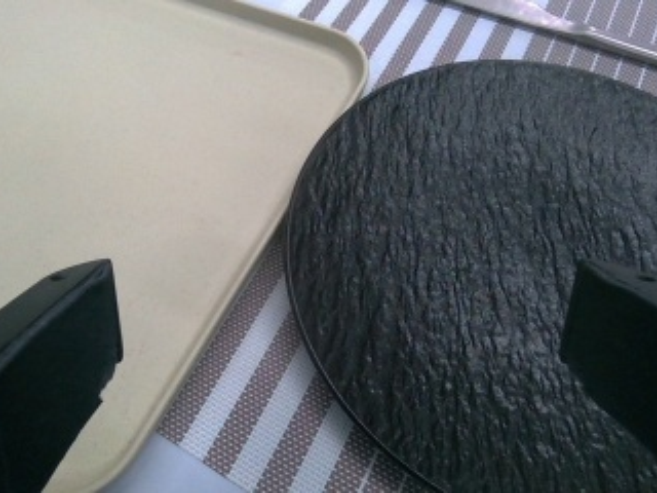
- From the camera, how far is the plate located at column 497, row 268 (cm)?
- approximately 19.5 cm
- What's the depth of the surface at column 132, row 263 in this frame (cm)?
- approximately 20.4 cm
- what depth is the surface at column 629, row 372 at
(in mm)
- approximately 80 mm
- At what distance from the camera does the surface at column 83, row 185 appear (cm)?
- approximately 22.3 cm
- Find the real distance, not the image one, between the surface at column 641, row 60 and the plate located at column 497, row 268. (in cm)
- approximately 17.1 cm
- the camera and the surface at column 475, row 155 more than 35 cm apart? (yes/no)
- no
